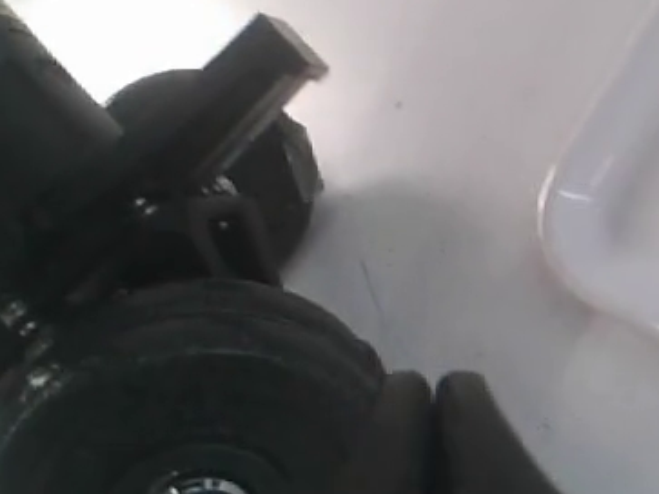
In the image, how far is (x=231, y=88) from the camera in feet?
0.656

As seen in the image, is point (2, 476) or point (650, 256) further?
point (650, 256)

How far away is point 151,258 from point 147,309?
0.070 feet

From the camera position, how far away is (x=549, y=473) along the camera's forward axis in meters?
0.260

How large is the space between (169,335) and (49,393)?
2.4 centimetres

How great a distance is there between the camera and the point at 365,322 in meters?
0.332

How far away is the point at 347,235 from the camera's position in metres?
0.356

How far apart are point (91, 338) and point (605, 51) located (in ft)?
0.667

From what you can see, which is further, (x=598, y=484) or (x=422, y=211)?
(x=422, y=211)

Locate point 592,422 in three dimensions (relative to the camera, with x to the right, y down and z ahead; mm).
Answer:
(76, 51, 257)

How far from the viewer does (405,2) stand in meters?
0.382

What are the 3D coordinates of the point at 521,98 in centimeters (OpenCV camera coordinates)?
(6.9, -5.3, 31.7)

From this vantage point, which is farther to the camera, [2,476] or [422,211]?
[422,211]

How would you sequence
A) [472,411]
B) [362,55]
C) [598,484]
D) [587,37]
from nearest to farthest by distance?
[472,411] → [598,484] → [587,37] → [362,55]

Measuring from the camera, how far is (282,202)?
32.1cm

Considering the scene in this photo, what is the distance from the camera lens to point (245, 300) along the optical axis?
0.188m

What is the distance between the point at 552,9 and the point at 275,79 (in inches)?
6.50

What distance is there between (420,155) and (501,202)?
49 mm

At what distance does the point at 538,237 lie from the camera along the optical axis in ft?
0.954

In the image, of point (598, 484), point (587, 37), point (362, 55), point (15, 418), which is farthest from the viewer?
point (362, 55)

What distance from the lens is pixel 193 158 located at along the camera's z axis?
202 millimetres

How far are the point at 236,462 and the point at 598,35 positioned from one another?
0.203 metres

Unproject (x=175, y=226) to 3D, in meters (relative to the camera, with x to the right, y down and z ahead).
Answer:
(-0.034, -0.005, 0.200)
